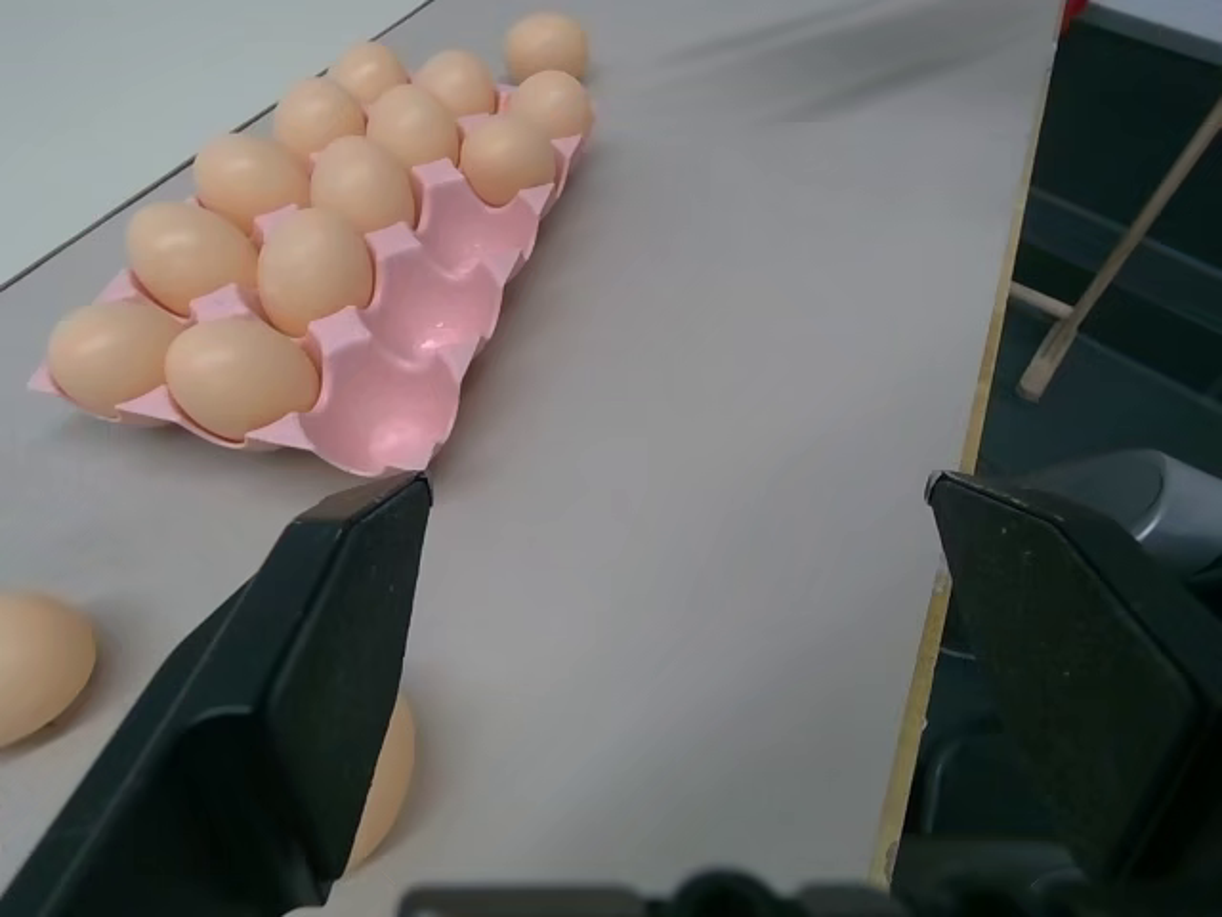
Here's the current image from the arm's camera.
<question>the depth at the egg seen at (235, 373) (centimetres)?</question>
<answer>22</answer>
<question>How broad is the egg seen at (235, 373) (centimetres)?</question>
<answer>4</answer>
